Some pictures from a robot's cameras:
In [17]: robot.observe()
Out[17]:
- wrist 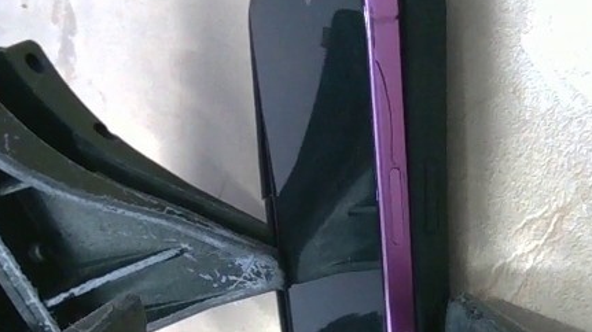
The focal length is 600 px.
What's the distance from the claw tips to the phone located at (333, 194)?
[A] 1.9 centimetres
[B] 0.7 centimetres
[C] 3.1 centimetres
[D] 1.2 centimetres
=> C
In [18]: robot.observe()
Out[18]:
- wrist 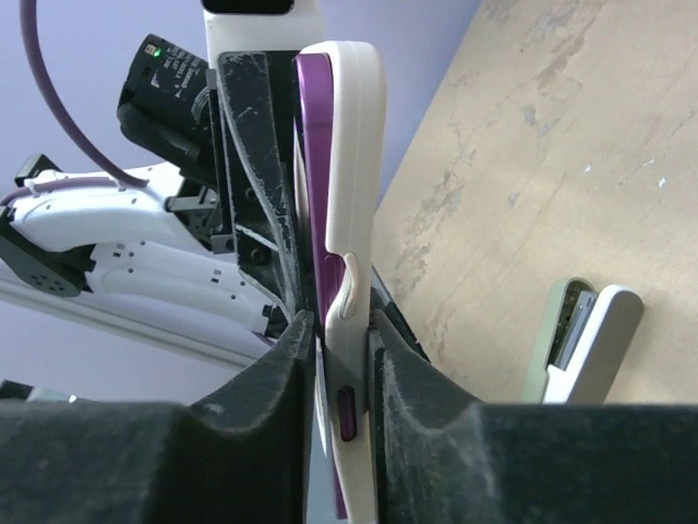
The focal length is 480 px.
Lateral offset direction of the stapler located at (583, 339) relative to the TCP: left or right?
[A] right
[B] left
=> A
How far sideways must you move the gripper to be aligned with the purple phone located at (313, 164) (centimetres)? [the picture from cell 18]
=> 0.6 centimetres left
